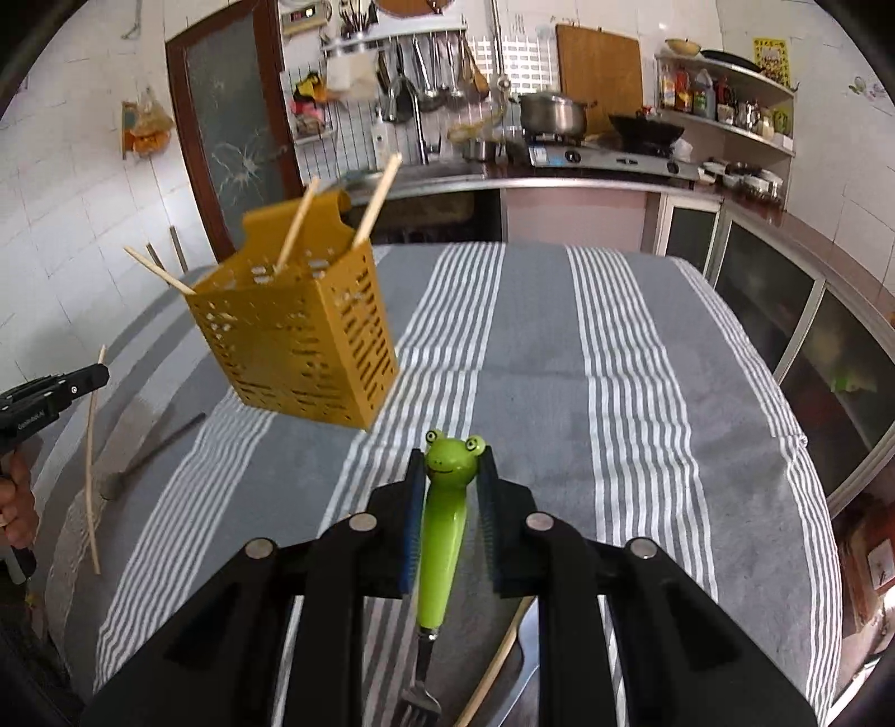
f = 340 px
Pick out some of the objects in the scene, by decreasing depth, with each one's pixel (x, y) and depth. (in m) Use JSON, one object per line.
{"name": "silver cooking pot", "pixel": [474, 149], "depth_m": 1.213}
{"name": "metal ladle", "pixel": [456, 98], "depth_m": 1.074}
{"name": "metal ladle", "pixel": [430, 99], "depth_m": 1.043}
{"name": "black wok", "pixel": [635, 131], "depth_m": 0.908}
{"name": "silver cooking pot", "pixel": [544, 112], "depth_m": 0.899}
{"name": "gas stove", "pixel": [537, 155], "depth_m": 0.898}
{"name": "wooden chopstick", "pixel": [303, 208], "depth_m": 0.225}
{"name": "wooden chopstick", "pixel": [373, 209], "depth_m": 0.220}
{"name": "yellow utensil holder", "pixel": [311, 339], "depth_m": 0.216}

